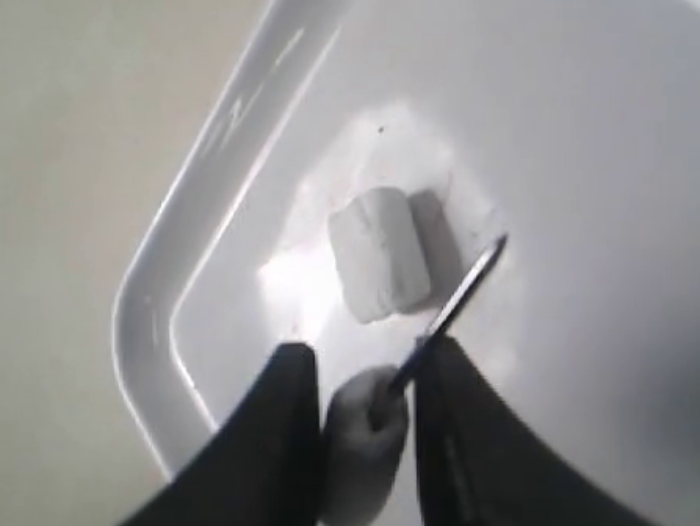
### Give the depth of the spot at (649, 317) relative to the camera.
That's 0.147m.

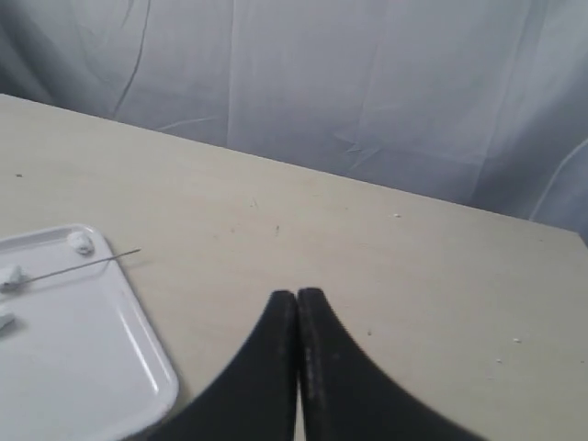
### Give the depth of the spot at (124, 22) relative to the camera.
That's 0.846m.

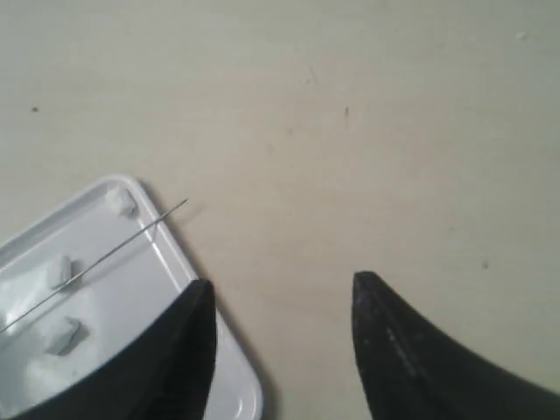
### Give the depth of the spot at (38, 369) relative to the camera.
That's 0.355m.

